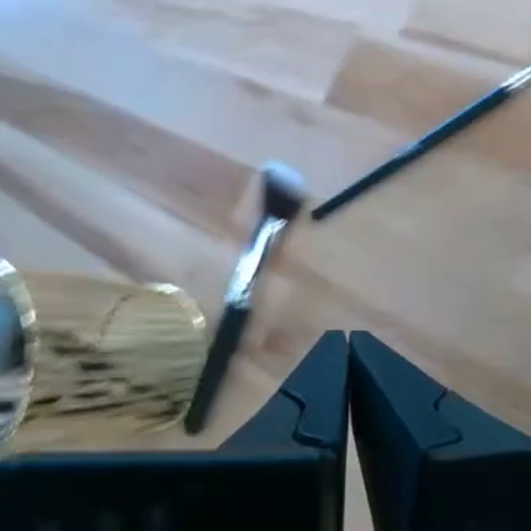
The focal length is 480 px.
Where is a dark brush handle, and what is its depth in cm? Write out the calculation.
Position in the image: (235, 317)
Edges: (190, 432), (238, 308)
Apparent span = sqrt((238 - 190)^2 + (432 - 308)^2) = 133 px
Real span ≈ 6.7 cm
Distance = focal length * real span / apparent span = 480 * 6.7 / 133 = 24.2 cm
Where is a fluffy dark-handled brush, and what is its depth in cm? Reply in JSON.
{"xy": [285, 186], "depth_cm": 23.6}
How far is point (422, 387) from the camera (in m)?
0.076
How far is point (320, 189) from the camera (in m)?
0.236
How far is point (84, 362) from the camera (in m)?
0.188
